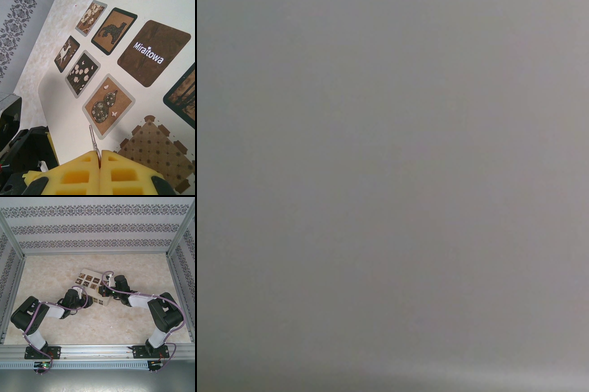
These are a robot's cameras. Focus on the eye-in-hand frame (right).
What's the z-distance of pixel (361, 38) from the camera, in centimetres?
~5 centimetres
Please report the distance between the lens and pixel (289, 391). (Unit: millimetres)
~43 millimetres
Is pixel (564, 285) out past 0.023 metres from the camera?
yes
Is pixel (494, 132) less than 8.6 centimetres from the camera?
yes
